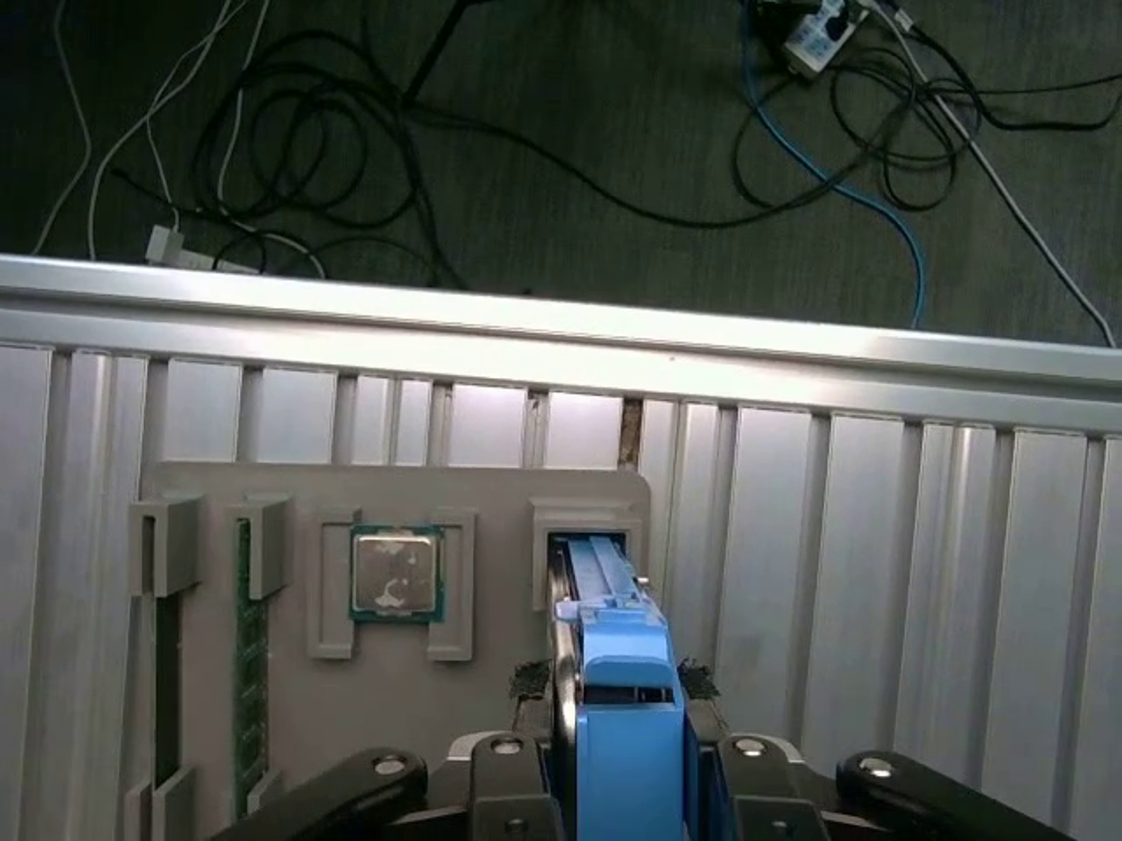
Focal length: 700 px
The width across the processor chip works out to 34 millimetres.
